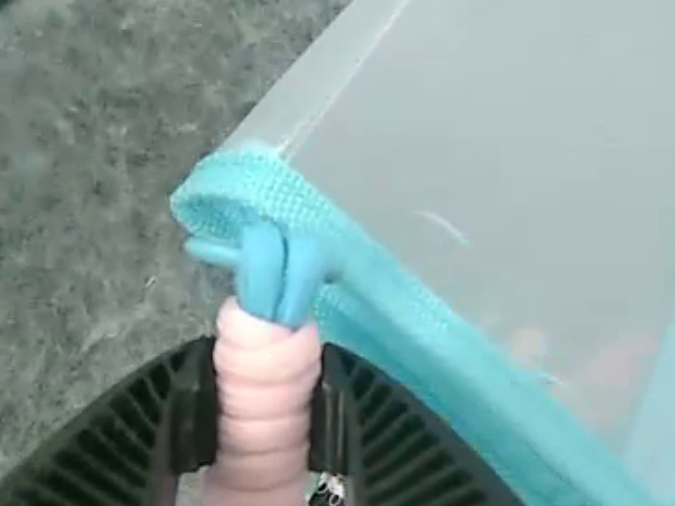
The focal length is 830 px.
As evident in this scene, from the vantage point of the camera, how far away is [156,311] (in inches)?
9.62

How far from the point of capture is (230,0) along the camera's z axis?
25.2 centimetres

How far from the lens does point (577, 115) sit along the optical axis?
269 mm

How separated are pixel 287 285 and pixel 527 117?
15.0 centimetres

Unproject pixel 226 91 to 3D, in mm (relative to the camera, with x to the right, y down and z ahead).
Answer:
(-34, -49, 251)

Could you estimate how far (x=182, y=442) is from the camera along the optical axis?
0.12 meters

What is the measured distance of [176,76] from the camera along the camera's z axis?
0.25m

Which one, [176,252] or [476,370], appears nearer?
[476,370]

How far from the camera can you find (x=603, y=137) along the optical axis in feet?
0.89

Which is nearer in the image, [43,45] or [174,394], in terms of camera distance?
[174,394]

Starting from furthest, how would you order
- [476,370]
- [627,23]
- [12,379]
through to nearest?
[627,23] > [12,379] > [476,370]

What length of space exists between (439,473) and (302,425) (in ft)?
0.11

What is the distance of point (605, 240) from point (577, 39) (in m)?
0.07

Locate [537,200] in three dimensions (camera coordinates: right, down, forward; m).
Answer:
(0.062, -0.016, 0.259)

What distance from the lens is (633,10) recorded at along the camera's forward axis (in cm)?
28.1

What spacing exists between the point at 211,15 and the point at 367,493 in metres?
0.18

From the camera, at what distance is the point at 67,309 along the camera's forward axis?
240mm

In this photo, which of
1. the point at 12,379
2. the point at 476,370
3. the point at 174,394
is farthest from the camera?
the point at 12,379

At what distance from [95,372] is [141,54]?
0.311 ft

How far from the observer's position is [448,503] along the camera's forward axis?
0.10m

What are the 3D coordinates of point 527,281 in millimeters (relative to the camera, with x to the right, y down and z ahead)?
(57, 9, 251)

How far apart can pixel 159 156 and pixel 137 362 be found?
2.42 inches

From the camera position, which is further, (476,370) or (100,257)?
(100,257)
